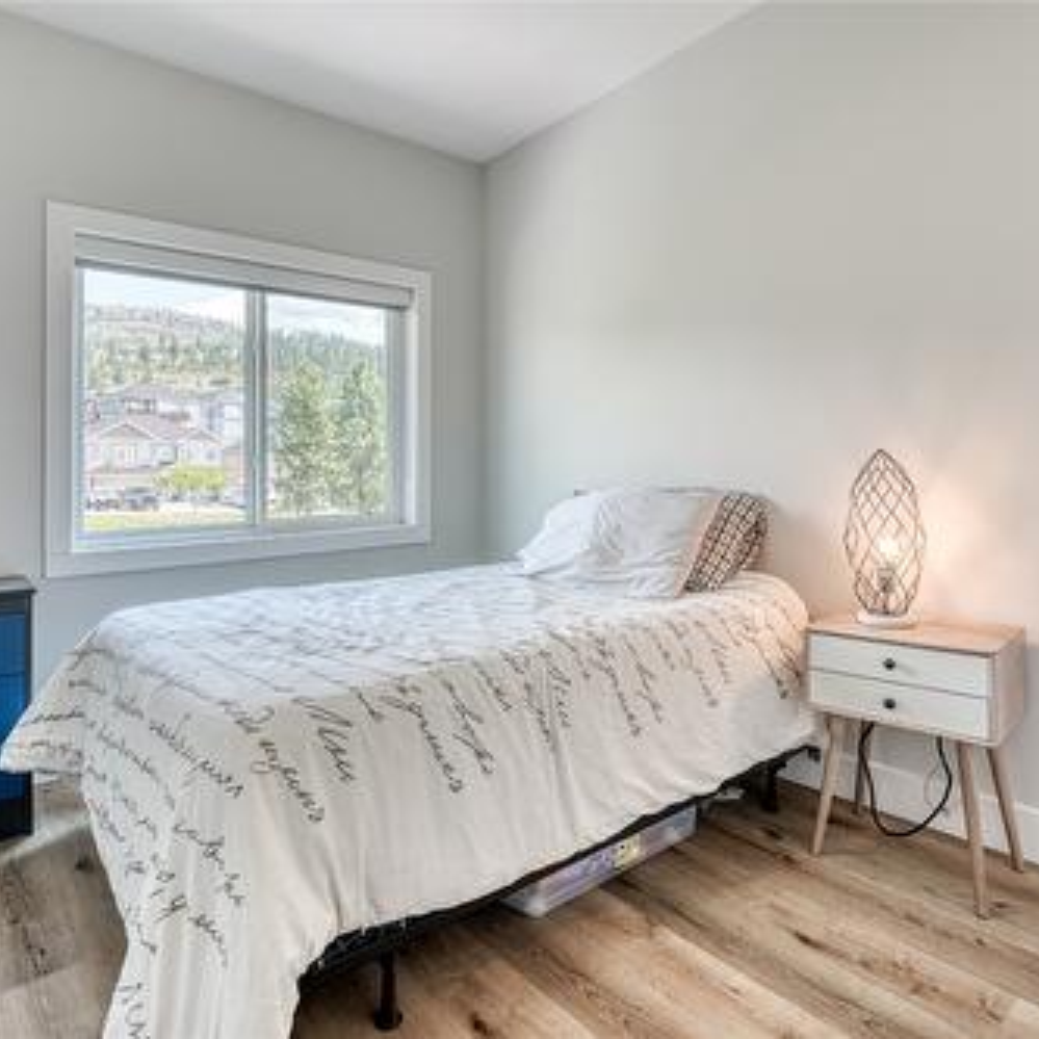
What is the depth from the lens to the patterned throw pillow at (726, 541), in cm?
258.8
